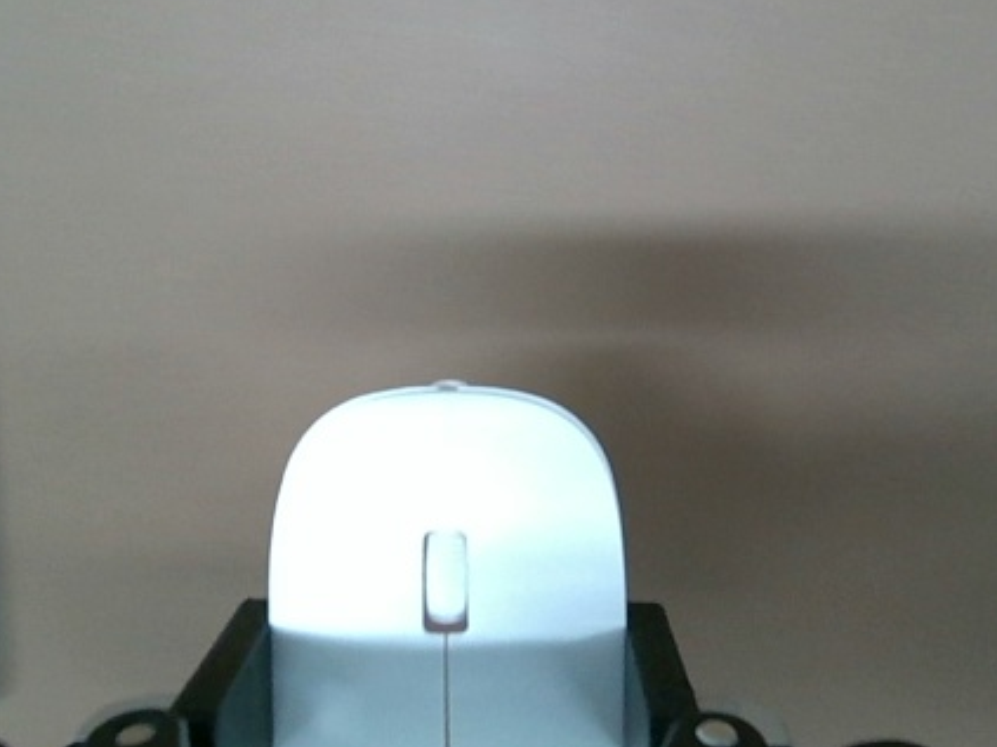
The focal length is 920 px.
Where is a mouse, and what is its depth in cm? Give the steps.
Location: (444, 538)
Edges: (269, 619), (625, 616)
Size in pixels = √((625 − 269)² + (619 − 616)²) = 356 px
Real size ≈ 5.7 cm
Distance = focal length × real size ÷ size in pixels = 920 × 5.7 ÷ 356 = 14.7 cm
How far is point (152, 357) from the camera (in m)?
0.273
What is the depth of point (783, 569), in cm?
27.2
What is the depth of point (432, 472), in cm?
14.7
